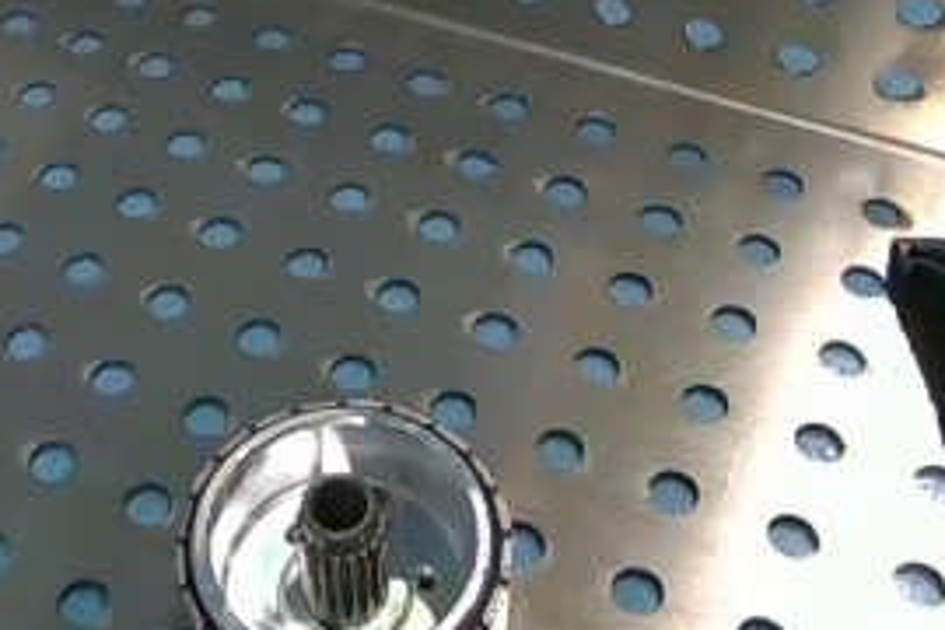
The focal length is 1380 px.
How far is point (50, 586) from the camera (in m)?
0.183
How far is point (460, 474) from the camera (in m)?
0.164
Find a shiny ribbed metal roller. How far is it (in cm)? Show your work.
Position in the image: (344, 554)
Edge pixels: (183, 595), (505, 595)
Size in the image = 505 - 183 = 322 px
Real size ≈ 3.7 cm
Distance = focal length × real size / size in the image = 1380 × 3.7 / 322 = 15.9 cm
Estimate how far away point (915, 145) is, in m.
0.228
